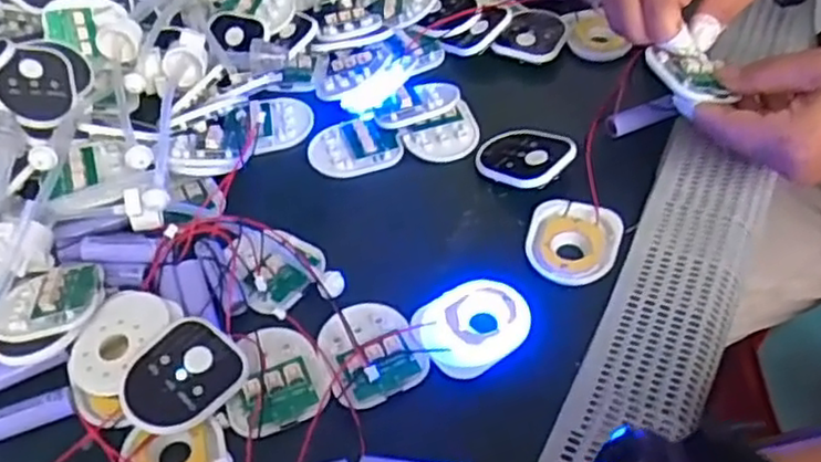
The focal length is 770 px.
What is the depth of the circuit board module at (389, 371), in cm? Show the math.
Edges: (333, 391), (422, 347)
Real size ≈ 5.0 cm
Size in the image = sqrt((422 - 333)^2 + (391 - 347)^2) = 99 px
Distance from the camera = focal length * real size / size in the image = 770 * 5.0 / 99 = 38.9 cm
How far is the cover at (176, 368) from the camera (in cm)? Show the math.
Edges: (131, 423), (226, 335)
Real size ≈ 6.4 cm
Size in the image = sqrt((226 - 131)^2 + (423 - 335)^2) = 129 px
Distance from the camera = focal length * real size / size in the image = 770 * 6.4 / 129 = 38.2 cm
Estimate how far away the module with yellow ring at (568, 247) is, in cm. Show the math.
Edges: (524, 242), (620, 242)
Real size ≈ 5.3 cm
Size in the image = 620 - 524 = 96 px
Distance from the camera = focal length * real size / size in the image = 770 * 5.3 / 96 = 42.5 cm
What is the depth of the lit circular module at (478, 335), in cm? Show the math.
Edges: (431, 360), (523, 296)
Real size ≈ 5.7 cm
Size in the image = sqrt((523 - 431)^2 + (360 - 296)^2) = 112 px
Distance from the camera = focal length * real size / size in the image = 770 * 5.7 / 112 = 39.2 cm
